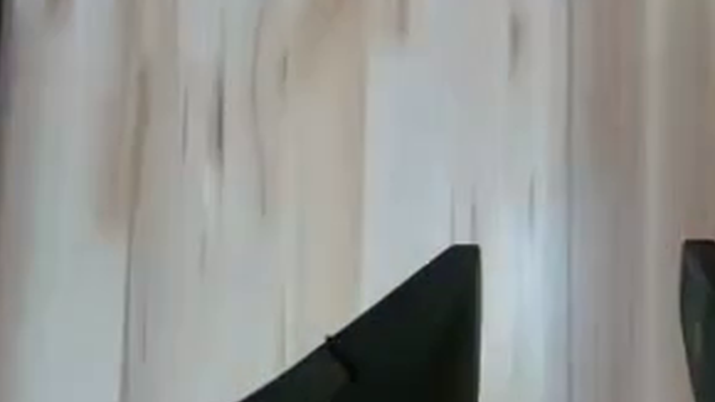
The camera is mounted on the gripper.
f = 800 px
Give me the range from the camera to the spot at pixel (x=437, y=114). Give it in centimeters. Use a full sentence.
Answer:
From the look of it, the spot at pixel (x=437, y=114) is 36 centimeters from the camera.
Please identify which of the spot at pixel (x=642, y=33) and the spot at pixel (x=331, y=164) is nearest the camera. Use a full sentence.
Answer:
Between the spot at pixel (x=642, y=33) and the spot at pixel (x=331, y=164), the one more in the foreground is the spot at pixel (x=642, y=33).
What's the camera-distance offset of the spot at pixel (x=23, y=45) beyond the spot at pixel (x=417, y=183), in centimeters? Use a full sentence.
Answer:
The distance from the camera to the spot at pixel (x=23, y=45) exceeds that to the spot at pixel (x=417, y=183) by 11 centimeters.
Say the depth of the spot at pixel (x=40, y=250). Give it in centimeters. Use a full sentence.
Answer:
The distance between the camera and the spot at pixel (x=40, y=250) comes out to 46 centimeters.
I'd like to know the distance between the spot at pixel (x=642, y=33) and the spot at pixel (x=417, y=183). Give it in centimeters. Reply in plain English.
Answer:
Straight-line distance, the spot at pixel (x=642, y=33) to the spot at pixel (x=417, y=183): 12 centimeters.
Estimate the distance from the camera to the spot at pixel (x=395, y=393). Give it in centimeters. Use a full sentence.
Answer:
From the viewpoint of this photo, the spot at pixel (x=395, y=393) is 7 centimeters away.
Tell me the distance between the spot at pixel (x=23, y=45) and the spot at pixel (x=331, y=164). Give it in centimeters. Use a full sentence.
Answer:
Measured in 3D, the distance from the spot at pixel (x=23, y=45) to the spot at pixel (x=331, y=164) is 20 centimeters.
